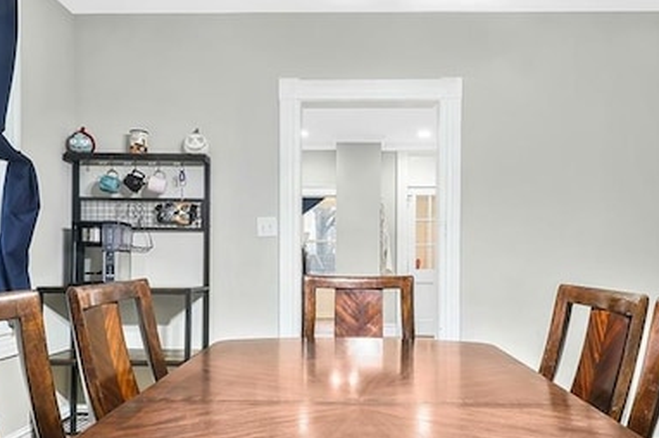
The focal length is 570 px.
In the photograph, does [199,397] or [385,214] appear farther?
[385,214]

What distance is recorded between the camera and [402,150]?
7.19m

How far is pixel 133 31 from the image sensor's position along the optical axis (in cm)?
347

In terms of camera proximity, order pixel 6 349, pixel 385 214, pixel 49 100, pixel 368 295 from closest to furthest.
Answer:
pixel 368 295 → pixel 6 349 → pixel 49 100 → pixel 385 214

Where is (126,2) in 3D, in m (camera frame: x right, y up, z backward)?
(-1.14, 1.20, -3.33)

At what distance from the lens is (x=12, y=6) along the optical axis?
9.15ft

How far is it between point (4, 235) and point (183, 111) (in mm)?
1249

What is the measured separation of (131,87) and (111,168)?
19.4 inches

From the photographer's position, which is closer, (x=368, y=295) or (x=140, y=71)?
(x=368, y=295)

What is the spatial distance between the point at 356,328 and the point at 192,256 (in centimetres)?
148

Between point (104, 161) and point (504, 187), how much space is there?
231cm

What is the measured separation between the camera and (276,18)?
11.3 ft

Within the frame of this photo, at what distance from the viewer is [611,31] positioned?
337cm

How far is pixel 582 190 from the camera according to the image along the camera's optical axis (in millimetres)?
3315

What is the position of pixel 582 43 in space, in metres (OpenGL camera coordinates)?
(1.46, 1.00, -3.37)

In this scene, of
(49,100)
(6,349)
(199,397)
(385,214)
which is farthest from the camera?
(385,214)

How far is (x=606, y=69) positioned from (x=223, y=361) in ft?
9.47

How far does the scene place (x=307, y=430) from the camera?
0.94 meters

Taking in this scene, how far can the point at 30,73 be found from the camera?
300cm

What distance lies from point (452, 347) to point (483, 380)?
1.52 ft

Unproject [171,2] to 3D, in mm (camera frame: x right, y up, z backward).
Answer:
(-882, 1201, -3319)

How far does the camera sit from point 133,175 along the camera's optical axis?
10.8 feet

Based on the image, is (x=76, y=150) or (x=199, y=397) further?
(x=76, y=150)
